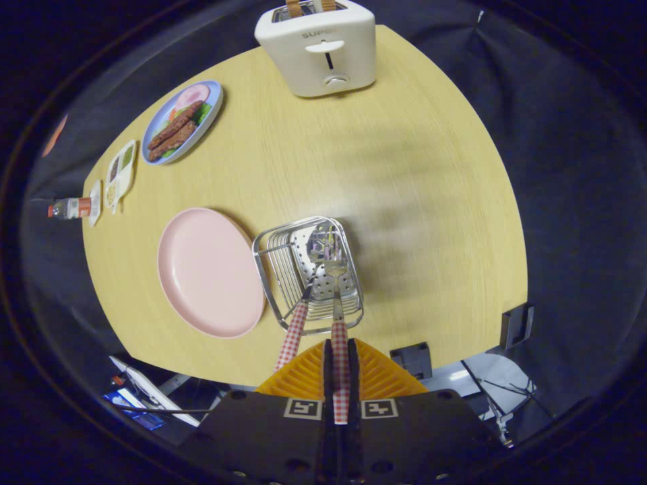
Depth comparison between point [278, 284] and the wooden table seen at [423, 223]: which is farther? Point [278, 284]
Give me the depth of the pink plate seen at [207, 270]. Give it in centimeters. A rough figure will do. 29 centimeters
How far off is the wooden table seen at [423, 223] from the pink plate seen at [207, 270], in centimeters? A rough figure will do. 30 centimeters
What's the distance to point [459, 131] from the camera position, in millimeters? 217 millimeters
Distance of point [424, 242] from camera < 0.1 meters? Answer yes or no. No
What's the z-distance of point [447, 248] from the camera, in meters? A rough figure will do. 0.23 meters
